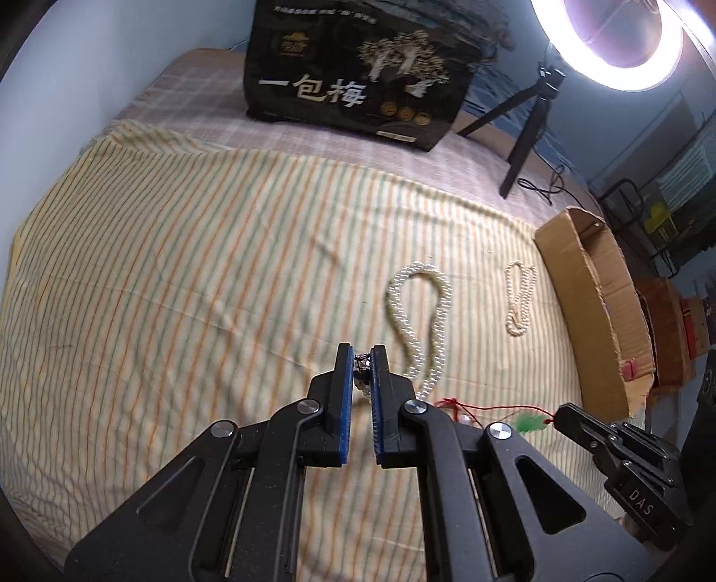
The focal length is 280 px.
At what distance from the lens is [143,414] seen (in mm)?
119

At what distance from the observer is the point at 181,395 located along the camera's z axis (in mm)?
134

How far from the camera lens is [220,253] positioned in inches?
7.01

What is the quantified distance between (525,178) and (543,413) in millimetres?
361

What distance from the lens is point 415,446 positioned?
0.221 feet

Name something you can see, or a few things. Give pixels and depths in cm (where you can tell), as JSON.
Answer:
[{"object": "thick pearl rope", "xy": [421, 314]}, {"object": "cardboard box", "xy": [582, 305], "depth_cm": 22.7}, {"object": "thinner pearl necklace", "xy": [519, 300]}, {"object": "striped cloth", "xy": [179, 269], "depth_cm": 16.3}, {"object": "black bag", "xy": [358, 76], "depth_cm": 22.4}, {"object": "red cord pendant", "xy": [530, 421]}]

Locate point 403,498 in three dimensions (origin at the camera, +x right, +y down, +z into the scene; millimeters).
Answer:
(30, 147, 145)

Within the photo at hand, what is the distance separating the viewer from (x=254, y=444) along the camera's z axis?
0.217 ft

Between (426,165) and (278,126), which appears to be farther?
(426,165)

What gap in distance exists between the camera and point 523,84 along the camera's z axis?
3.549ft

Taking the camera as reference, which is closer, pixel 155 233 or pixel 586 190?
pixel 155 233

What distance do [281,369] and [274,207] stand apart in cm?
12.4

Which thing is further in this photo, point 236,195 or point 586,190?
point 586,190

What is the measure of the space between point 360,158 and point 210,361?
0.755 ft

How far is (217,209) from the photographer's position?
19.0cm

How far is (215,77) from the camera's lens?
27.3cm

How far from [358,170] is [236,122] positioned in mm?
149

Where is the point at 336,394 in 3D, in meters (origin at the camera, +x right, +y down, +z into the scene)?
(-0.008, 0.037, 0.086)
